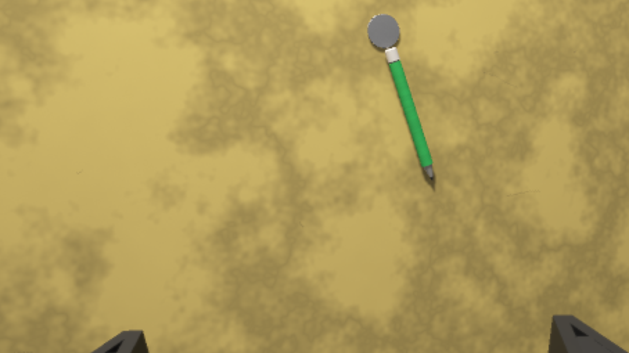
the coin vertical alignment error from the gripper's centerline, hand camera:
up by 7 mm
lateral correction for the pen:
right
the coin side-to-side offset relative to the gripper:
right by 12 mm
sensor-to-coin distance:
380 mm
